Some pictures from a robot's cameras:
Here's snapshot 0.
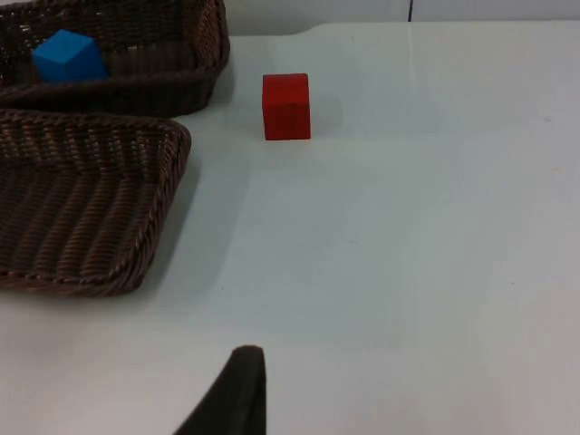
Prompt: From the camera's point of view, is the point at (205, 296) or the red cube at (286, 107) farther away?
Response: The red cube at (286, 107)

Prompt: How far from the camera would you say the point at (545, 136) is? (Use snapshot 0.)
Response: Around 0.573 meters

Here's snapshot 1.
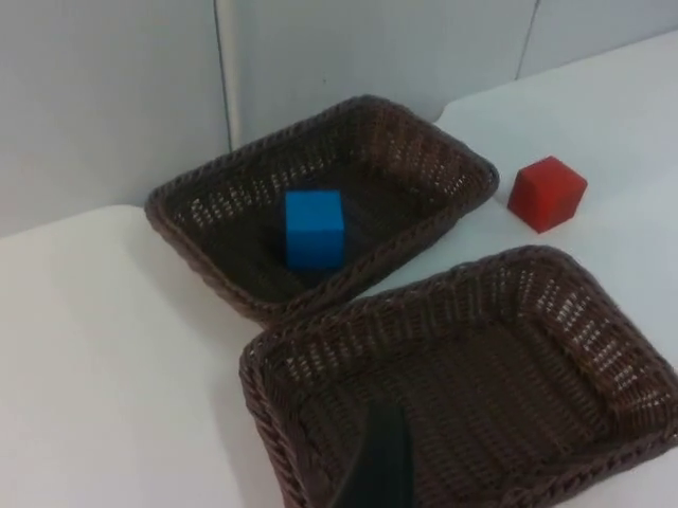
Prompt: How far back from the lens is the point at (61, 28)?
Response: Around 0.522 meters

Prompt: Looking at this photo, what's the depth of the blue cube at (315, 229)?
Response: Around 0.549 meters

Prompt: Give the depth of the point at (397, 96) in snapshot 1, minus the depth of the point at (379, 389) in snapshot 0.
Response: 0.351 meters

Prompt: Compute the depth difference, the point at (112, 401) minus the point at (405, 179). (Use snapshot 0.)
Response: Around -0.130 meters

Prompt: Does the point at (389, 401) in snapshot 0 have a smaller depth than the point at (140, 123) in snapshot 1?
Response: Yep

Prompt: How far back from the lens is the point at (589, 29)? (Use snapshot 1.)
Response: Around 0.862 meters

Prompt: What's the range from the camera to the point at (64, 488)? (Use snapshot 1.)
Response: Around 0.460 meters

